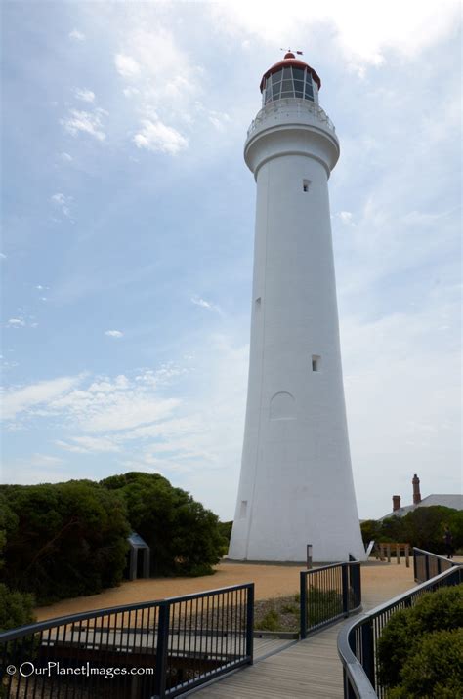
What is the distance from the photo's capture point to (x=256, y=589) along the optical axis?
1505cm

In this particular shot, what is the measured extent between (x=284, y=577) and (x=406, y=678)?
1301 centimetres

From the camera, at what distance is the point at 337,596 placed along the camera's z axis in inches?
441

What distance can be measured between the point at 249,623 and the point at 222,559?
647 inches

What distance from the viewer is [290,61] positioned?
2716 cm

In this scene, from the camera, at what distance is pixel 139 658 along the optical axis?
25.5ft

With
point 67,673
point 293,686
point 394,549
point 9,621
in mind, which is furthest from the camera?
point 394,549

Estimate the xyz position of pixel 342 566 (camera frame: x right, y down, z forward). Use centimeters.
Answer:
(215, 421, 1140)

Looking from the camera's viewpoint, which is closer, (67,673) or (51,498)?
(67,673)

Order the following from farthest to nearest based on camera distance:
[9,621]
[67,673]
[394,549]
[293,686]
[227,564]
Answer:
[394,549]
[227,564]
[9,621]
[293,686]
[67,673]

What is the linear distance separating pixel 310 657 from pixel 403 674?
365 cm

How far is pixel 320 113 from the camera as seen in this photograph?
25.9 metres

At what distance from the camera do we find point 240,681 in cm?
709

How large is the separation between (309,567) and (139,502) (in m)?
6.30

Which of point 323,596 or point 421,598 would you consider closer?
point 421,598

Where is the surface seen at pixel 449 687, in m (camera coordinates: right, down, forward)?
(1.66, 2.58, 4.48)

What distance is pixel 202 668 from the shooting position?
7.68m

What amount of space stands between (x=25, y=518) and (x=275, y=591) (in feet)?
21.4

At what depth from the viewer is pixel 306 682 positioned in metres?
7.01

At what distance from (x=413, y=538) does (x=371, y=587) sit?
15.7 m

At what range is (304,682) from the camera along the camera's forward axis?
23.0ft

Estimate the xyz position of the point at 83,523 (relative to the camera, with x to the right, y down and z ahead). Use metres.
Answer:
(-4.01, 4.72, 15.94)

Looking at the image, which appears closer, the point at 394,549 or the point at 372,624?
the point at 372,624
